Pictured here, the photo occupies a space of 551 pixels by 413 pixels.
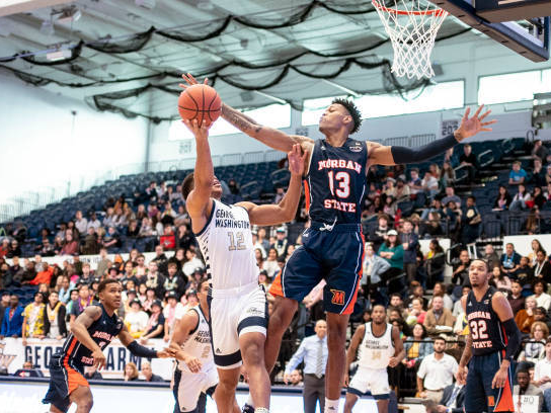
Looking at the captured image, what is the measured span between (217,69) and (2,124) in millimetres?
9405

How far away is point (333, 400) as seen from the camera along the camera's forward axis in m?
6.01

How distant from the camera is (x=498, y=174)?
2084cm

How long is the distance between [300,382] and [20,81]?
20.1 metres

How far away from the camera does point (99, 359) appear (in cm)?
775

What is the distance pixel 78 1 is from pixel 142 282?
8958mm

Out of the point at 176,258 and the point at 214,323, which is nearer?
the point at 214,323

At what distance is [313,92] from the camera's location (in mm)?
24660

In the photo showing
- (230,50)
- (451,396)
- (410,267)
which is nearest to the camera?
(451,396)

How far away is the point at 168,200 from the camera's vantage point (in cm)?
2435

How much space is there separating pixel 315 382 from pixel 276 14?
12139 mm

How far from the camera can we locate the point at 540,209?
16.7 metres

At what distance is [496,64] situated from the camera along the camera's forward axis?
24224 mm

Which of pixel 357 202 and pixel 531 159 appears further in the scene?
pixel 531 159

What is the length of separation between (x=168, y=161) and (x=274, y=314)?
26.3m

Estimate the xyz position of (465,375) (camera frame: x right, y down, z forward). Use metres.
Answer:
(2.16, 1.92, 8.67)

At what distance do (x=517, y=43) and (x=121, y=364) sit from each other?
393 inches

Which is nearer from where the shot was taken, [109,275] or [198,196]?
[198,196]

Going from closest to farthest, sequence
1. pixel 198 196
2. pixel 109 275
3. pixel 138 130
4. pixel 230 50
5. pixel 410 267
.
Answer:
pixel 198 196
pixel 410 267
pixel 109 275
pixel 230 50
pixel 138 130

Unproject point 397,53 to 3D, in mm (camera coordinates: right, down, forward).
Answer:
(1474, -1853, 9219)

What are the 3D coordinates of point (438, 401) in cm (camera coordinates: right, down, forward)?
(240, 288, 1127)

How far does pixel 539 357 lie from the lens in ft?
36.8

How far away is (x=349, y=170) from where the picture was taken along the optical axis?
6.04m
